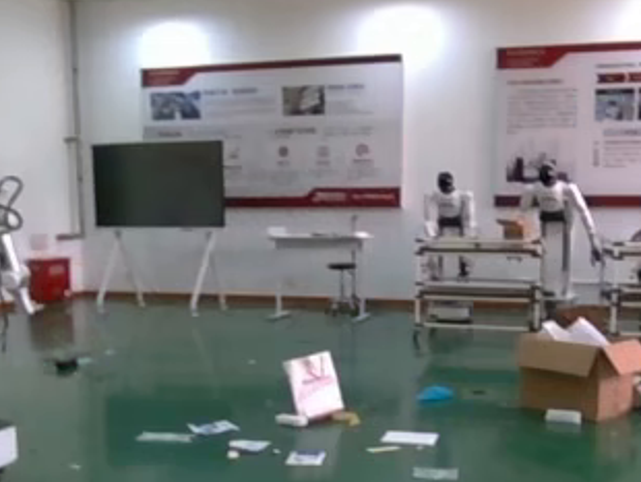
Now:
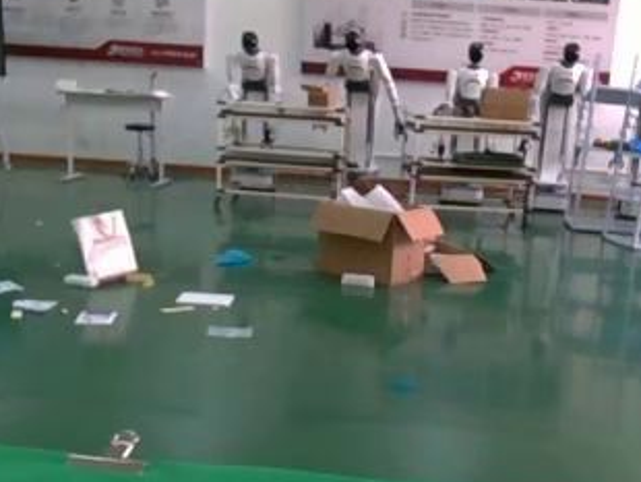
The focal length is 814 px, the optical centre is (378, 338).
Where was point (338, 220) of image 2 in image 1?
[540, 355]
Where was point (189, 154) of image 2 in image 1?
[387, 288]
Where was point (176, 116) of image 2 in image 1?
[376, 254]
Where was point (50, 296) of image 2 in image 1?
[263, 436]
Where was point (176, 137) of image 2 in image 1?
[376, 274]
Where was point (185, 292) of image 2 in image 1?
[389, 431]
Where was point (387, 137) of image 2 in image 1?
[584, 264]
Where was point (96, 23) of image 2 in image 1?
[303, 174]
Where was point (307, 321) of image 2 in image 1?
[511, 460]
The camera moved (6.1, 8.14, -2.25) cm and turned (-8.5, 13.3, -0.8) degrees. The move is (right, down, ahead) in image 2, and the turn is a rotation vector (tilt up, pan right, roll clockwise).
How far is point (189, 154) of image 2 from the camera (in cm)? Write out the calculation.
Match in image 1: (387, 288)
Lens distortion: small
Corrected for the turn = (387, 288) rotated by (8.5, -13.3, 0.8) degrees = (194, 160)
Disparity in y = 160 − 154 = 6 px, too small to triangulate
Depth by eye ≈ 717.0 cm
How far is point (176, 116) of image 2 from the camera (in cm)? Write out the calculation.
Match in image 1: (376, 254)
Lens distortion: small
Corrected for the turn = (376, 254) rotated by (8.5, -13.3, 0.8) degrees = (183, 123)
Disparity in x = 183 − 176 = 7 px, too small to triangulate
Depth by eye ≈ 708.6 cm
